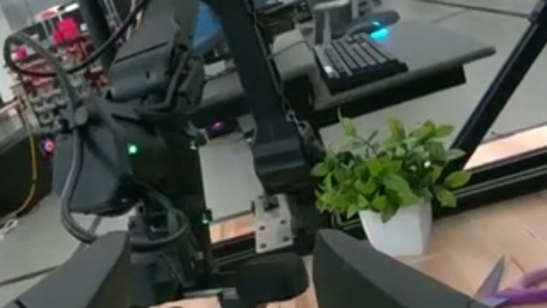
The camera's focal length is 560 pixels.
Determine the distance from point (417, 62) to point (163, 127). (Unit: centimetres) roughly 88.9 cm
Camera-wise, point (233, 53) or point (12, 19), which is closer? point (233, 53)
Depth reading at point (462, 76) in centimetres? roughly 118.0 cm
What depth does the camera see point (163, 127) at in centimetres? roughly 41.8 cm
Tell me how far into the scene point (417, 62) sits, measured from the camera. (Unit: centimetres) roughly 120.7 cm
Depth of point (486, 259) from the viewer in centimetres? roughly 62.5 cm
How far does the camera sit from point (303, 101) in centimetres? roughly 120.7 cm
